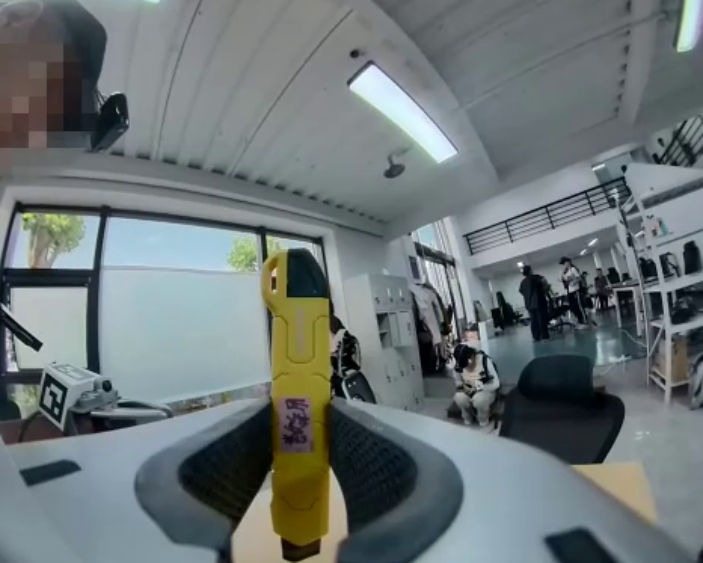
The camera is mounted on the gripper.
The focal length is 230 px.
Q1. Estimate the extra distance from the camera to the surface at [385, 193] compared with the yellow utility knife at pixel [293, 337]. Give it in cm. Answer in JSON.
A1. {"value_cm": 289}

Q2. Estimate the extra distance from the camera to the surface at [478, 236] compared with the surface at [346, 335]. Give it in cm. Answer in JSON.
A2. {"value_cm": 287}

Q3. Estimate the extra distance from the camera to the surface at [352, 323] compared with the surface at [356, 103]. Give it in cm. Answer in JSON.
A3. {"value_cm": 122}

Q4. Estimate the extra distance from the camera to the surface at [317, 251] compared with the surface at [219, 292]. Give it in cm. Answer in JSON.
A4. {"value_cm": 106}

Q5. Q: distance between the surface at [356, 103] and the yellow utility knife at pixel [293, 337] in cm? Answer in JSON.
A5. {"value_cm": 203}

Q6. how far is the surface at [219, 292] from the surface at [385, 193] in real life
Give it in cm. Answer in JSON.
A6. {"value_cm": 240}

